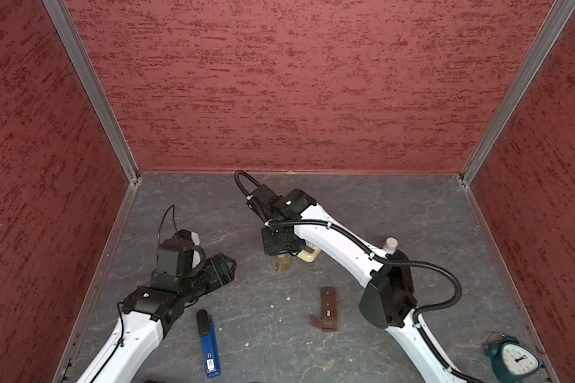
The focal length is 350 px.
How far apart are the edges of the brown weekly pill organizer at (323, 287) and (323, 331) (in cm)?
11.4
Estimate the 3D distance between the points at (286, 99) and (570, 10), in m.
0.713
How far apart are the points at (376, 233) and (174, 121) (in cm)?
72.6
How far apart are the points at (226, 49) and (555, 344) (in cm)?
112.3
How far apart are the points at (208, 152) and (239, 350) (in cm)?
66.2
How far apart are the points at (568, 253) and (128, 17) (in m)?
1.208
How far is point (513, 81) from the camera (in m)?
0.975
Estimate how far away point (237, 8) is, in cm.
83.6
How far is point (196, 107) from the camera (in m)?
1.061
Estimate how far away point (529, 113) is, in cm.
96.6
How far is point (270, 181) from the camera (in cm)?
122.7
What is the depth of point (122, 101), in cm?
105.5
